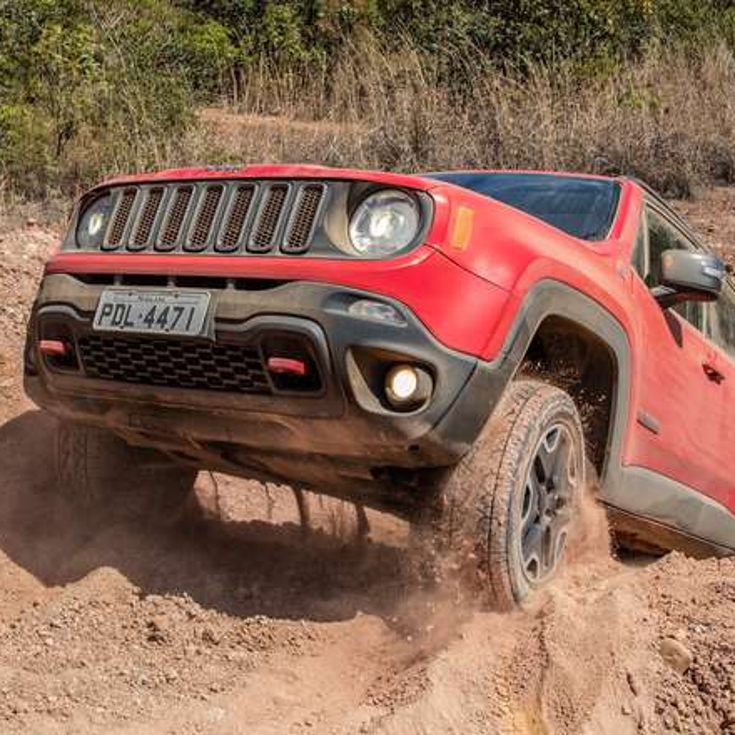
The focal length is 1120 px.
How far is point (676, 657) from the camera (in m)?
2.87
